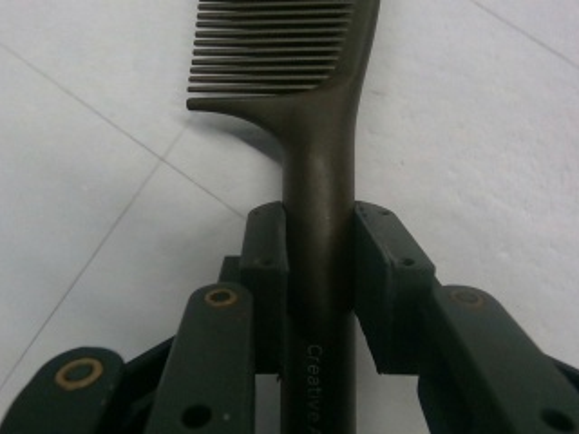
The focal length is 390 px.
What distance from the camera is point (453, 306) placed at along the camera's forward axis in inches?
2.65

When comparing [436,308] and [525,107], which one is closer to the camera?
[436,308]

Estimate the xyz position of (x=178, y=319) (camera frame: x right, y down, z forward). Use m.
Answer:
(-0.033, 0.030, 0.115)

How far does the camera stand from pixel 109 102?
0.388ft

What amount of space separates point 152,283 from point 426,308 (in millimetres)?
79

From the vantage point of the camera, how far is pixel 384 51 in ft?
0.383

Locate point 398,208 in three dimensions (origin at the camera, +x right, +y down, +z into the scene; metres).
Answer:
(0.032, -0.002, 0.115)

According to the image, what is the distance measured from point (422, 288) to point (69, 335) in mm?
103

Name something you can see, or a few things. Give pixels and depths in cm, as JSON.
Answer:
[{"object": "comb", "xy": [321, 170], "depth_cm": 8.6}]

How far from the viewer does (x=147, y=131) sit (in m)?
0.118

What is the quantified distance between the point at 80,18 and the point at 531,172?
0.143 metres

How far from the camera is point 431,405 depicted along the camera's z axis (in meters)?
0.069

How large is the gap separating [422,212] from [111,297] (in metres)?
0.095

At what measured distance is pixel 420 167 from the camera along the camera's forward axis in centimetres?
11.5

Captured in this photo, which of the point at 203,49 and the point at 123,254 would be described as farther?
the point at 123,254

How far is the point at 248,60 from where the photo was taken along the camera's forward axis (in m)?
0.091

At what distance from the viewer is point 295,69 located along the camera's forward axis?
89 mm

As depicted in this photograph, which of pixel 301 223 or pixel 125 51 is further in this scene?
pixel 125 51
